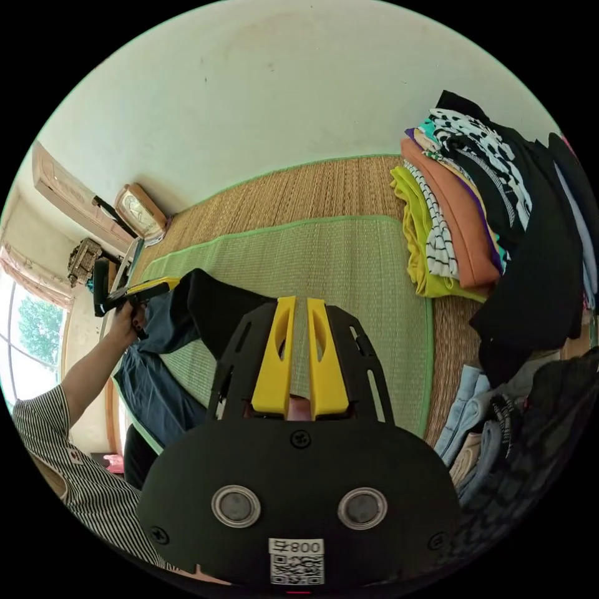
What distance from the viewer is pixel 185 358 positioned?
34.0 centimetres

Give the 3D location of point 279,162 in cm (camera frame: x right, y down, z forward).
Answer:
(-5.3, -41.8, 41.1)

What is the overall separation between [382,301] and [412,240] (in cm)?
10.5

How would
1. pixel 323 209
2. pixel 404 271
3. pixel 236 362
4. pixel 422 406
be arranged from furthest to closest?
pixel 323 209, pixel 404 271, pixel 422 406, pixel 236 362

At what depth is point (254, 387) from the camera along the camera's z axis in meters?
0.065

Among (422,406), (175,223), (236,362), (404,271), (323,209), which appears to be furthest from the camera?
(175,223)

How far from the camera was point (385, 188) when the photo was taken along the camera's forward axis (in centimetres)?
28.3

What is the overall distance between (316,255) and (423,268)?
0.171 m

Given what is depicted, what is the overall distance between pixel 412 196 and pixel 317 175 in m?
0.256

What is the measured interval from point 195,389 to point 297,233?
37.6cm

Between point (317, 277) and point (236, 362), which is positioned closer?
point (236, 362)

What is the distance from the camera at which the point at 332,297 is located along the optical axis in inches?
10.20

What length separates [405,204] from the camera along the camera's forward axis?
25.6 centimetres

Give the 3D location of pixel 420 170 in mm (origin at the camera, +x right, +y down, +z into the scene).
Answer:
(205, -223, 192)

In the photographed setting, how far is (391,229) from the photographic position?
25.0 cm

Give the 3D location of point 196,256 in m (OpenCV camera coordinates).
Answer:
(-0.292, -0.143, 0.450)

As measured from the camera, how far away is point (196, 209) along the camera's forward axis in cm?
58.2

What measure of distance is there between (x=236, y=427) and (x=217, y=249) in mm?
452

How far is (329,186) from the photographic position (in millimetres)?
340

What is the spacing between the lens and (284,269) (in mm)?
309

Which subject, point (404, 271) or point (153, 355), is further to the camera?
point (153, 355)

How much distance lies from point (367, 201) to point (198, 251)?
1.520 feet

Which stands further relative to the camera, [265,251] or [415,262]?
[265,251]
